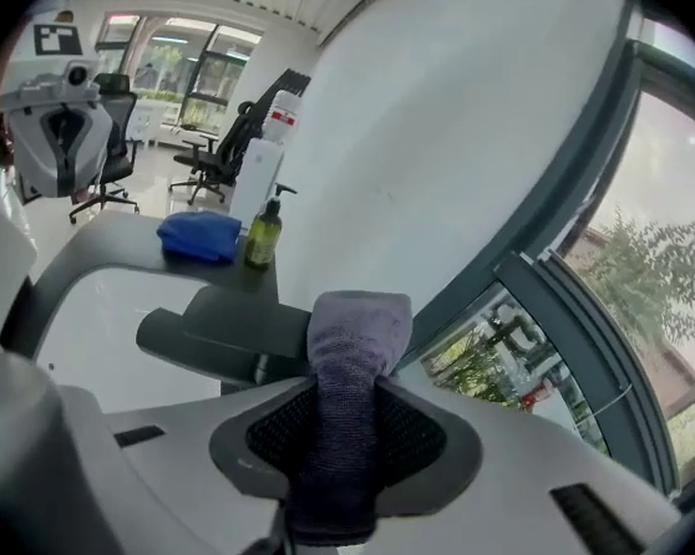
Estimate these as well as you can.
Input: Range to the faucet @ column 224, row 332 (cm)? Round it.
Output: about 9cm
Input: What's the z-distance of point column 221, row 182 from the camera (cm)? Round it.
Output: about 176cm
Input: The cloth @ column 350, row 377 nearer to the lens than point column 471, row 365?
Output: yes
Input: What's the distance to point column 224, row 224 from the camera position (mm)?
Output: about 365mm
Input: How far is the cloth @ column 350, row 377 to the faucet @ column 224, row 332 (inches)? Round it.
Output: about 3in
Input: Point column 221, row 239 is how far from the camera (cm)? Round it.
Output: about 35cm
